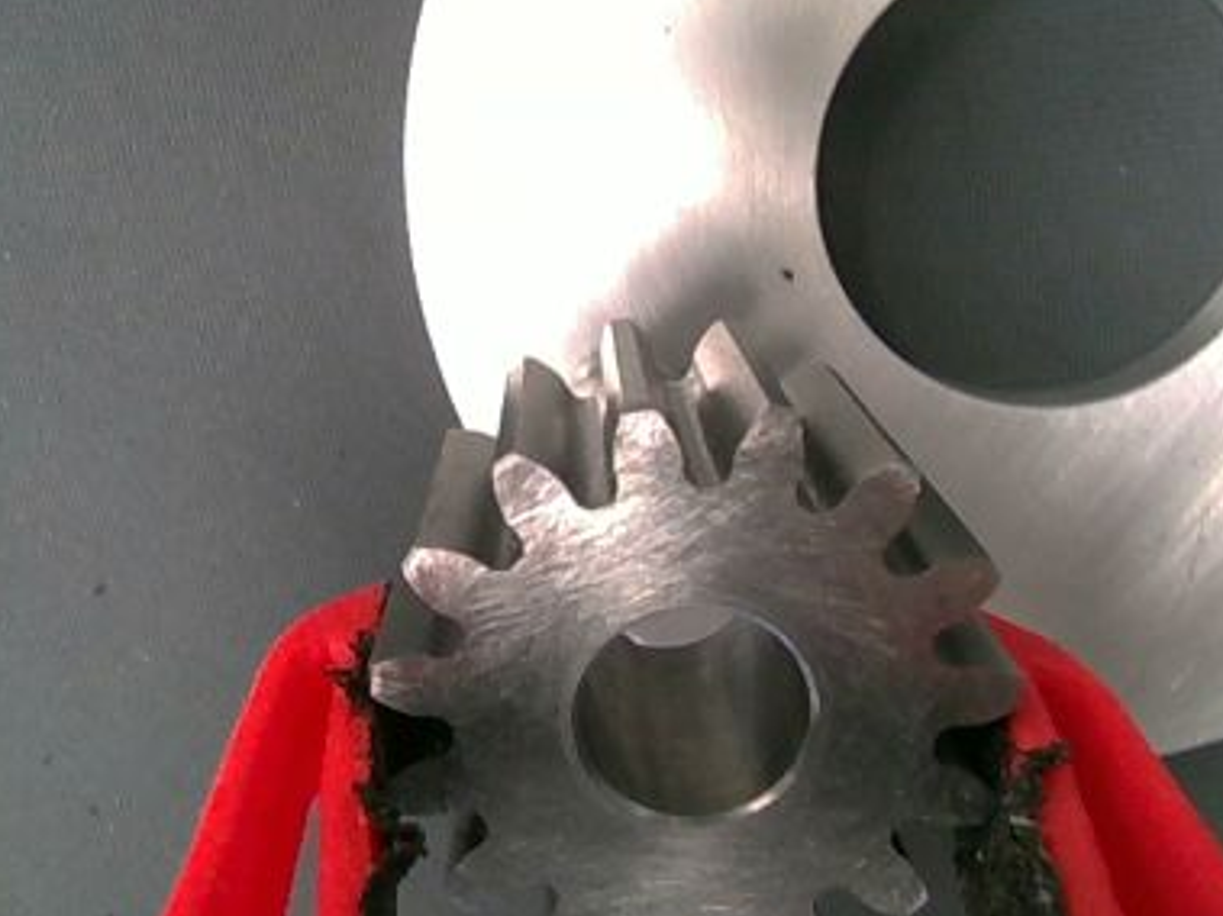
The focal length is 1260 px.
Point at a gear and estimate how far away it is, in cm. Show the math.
Location: (695, 656)
Endpoints: (475, 839), (915, 476)
Span in the image = sqrt((915 - 475)^2 + (839 - 476)^2) = 570 px
Physical span ≈ 3.7 cm
Depth = focal length * physical span / span in the image = 1260 * 3.7 / 570 = 8.2 cm
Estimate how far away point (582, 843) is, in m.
0.081
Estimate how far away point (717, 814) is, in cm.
8.0
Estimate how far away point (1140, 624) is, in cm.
14.0
